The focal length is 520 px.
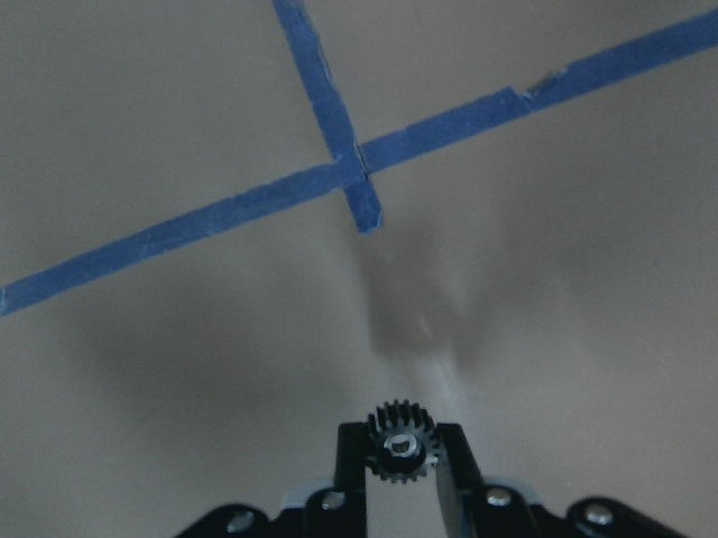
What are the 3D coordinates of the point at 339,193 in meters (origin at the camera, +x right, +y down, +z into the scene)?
(-0.007, -0.025, 0.171)

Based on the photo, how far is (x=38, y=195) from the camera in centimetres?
18.1

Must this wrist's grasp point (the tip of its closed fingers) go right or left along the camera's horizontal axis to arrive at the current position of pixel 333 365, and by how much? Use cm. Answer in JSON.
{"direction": "left", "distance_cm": 2.2}

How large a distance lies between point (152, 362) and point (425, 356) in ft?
0.331

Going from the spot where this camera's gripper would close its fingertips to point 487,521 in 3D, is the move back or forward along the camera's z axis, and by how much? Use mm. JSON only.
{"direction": "back", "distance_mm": 55}

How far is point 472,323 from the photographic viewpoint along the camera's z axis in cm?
17.8

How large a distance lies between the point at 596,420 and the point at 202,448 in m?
0.146

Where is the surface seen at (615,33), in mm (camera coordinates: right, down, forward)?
(74, -69, 152)

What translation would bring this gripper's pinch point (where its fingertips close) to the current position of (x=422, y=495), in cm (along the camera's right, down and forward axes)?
(1.1, 2.8, 3.7)

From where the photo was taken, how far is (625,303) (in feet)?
0.564

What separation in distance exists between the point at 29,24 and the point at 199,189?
0.074 metres

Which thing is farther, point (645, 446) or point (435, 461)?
point (645, 446)

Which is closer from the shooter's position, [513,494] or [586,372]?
[513,494]

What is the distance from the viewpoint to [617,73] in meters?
0.154

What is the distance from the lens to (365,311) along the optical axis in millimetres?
181

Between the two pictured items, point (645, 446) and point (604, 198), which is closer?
point (604, 198)

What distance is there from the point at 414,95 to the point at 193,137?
0.073 metres

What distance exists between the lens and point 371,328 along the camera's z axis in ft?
0.597

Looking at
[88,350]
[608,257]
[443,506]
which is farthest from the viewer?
[88,350]

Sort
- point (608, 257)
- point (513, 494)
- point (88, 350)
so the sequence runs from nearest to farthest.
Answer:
point (513, 494) → point (608, 257) → point (88, 350)

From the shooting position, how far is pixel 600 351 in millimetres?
177

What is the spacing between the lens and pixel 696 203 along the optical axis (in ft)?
0.531

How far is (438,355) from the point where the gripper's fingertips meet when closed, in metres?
0.038

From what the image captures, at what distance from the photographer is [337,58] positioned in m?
0.161

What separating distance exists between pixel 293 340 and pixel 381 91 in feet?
0.293

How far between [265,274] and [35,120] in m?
0.092

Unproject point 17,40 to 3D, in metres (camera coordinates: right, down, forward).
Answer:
(-0.112, -0.074, 0.168)
